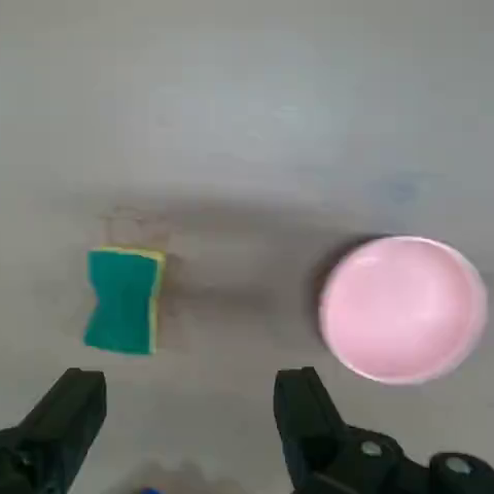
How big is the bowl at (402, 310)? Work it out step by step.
True size: about 13.5 cm
Edges: (402, 236), (402, 384)
Apparent size = 384 - 236 = 148 px
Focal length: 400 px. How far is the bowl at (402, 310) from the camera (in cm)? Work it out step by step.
Depth = focal length * true size / apparent size = 400 * 13.5 / 148 = 36.5 cm
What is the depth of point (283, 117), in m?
0.37
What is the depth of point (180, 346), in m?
0.43
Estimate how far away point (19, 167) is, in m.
0.39
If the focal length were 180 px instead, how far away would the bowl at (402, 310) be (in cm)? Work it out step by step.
Depth = focal length * true size / apparent size = 180 * 13.5 / 148 = 16.4 cm
